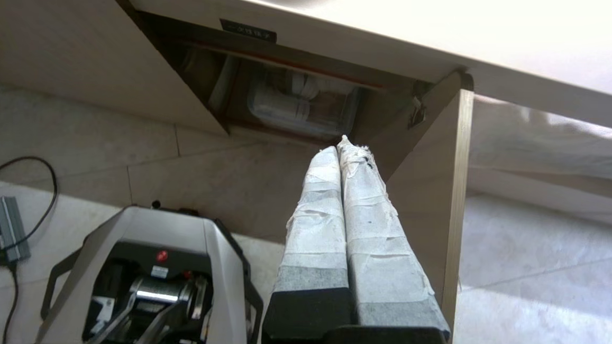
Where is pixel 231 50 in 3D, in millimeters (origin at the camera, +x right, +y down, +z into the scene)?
(-165, -271, 762)

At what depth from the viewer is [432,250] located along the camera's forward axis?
1.280 feet

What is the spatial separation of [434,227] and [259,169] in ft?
3.001

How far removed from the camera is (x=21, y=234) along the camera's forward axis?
1191 millimetres

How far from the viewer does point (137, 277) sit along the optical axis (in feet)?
3.319

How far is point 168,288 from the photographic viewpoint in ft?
3.317

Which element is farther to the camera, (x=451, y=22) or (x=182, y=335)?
(x=182, y=335)

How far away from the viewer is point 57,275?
98.4 centimetres

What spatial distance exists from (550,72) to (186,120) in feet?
3.211

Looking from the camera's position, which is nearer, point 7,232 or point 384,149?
point 384,149

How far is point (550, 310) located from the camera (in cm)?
126.4

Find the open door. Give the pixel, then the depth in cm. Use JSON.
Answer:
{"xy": [431, 204], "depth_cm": 40.7}

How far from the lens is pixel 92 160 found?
1.237 meters

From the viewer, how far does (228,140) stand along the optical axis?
4.117ft

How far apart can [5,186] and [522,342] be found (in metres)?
1.977

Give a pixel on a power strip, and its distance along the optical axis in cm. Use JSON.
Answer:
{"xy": [0, 228], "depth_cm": 115.7}

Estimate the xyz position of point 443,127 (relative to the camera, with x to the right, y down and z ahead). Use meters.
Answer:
(0.163, -0.053, 0.400)

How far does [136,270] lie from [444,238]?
3.085 ft

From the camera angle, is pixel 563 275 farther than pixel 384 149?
Yes
